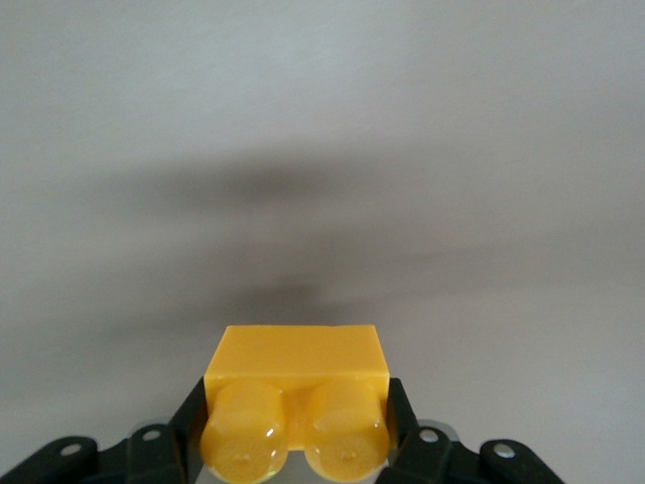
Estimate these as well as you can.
Query: What's the depth of pixel 122,384 in this frame? Measure in millimetres.
Result: 264 mm
Query: So is the yellow block further from the camera than 300 mm, would you say?
Result: No
